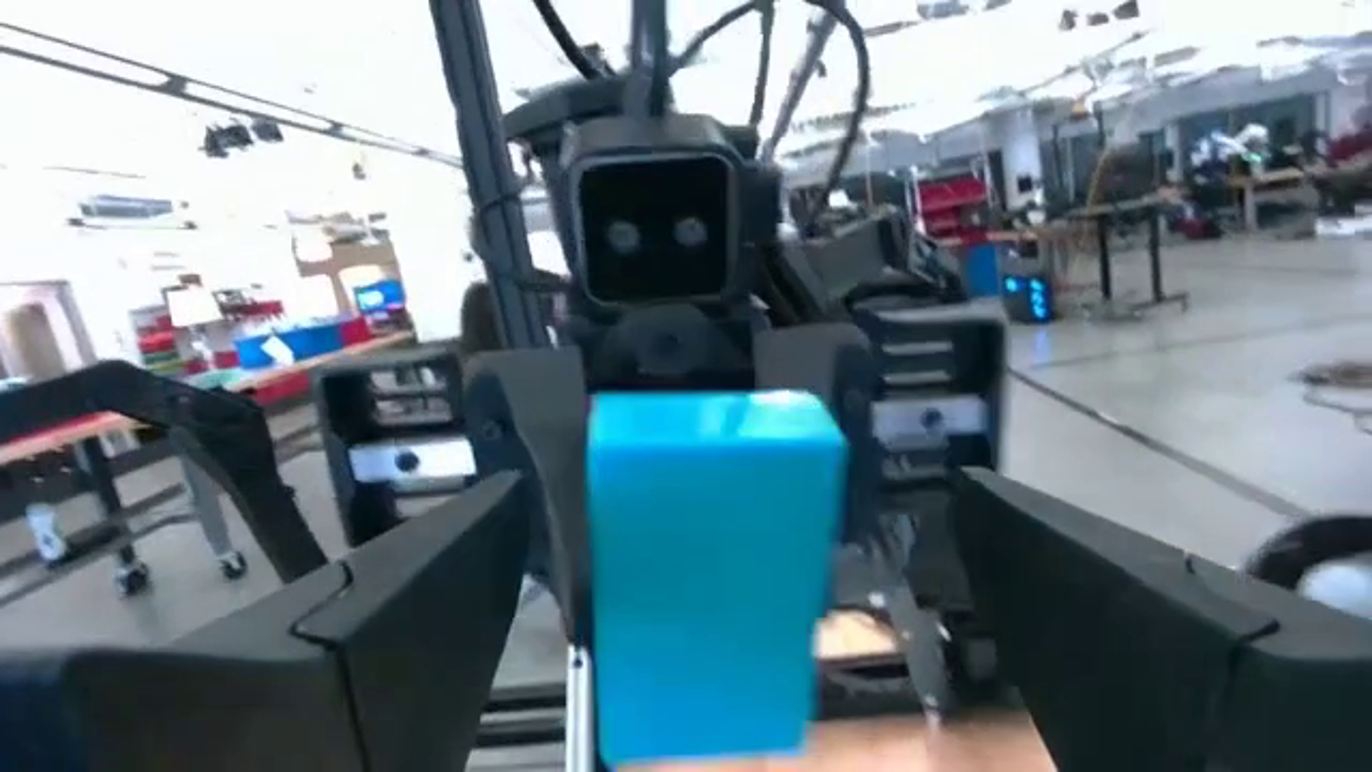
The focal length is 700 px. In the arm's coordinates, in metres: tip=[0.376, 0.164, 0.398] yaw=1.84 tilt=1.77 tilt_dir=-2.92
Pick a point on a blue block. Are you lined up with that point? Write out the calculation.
Blue block: pixel (712, 464)
Going straight down, the gripper lands at: (779, 652)
Gap right in the picture ≈ -0.005 m
Gap up in the picture ≈ -0.013 m, after correcting for the viewing angle (in raw pixels, the point is above the landing spot)
Picture right, in the arm's axes = (cos(yaw), sin(yaw)) = (cos(1.84), sin(1.84)) = (-0.266, 0.964)
Picture up, in the arm's axes = (-sin(yaw), cos(yaw)) = (-0.964, -0.266)
Move = gap right × picture right + gap up × picture up = -0.005 × (-0.266, 0.964) + (-0.013) × (-0.964, -0.266) = (0.014, -0.001) m
Goal = tip + move = (0.376, 0.164) + (0.014, -0.001) = (0.390, 0.163) m
Length of the move = √(0.014² + (-0.001)²) = 0.014 m
Lined up (within 0.02 m)? 0.014 < 0.02, so yes
